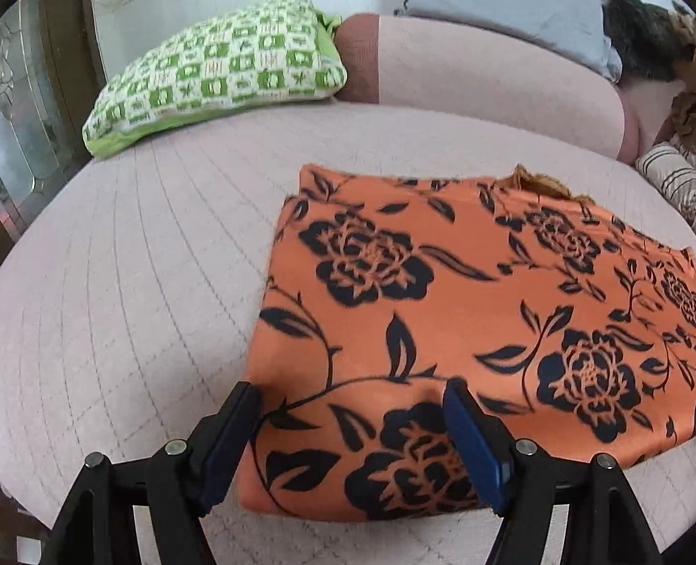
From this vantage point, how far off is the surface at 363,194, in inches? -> I'd estimate 8.8 inches.
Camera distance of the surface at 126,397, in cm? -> Roughly 13.6 centimeters.
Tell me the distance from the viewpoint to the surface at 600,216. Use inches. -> 9.1 inches.
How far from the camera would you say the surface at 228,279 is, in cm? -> The camera is 20.1 centimeters from the surface at 228,279.
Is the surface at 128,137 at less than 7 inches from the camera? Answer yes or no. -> No.
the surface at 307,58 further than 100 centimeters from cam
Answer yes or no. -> No.
